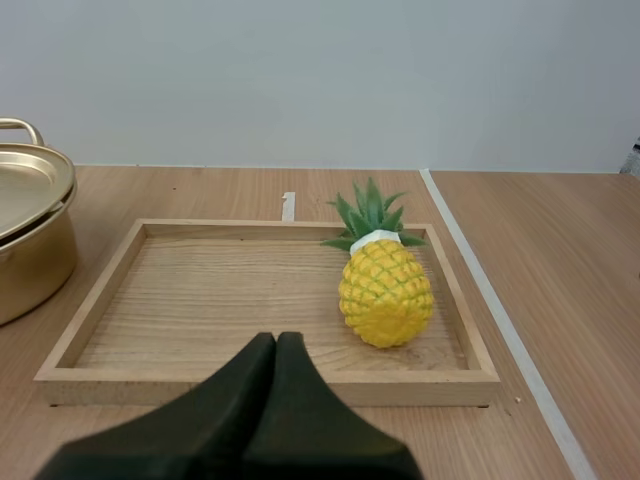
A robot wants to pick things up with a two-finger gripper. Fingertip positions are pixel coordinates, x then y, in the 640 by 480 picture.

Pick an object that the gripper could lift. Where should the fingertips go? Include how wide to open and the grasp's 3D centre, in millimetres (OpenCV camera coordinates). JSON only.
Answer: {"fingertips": [[323, 286], [448, 310]], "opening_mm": 82, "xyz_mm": [40, 35, 251]}

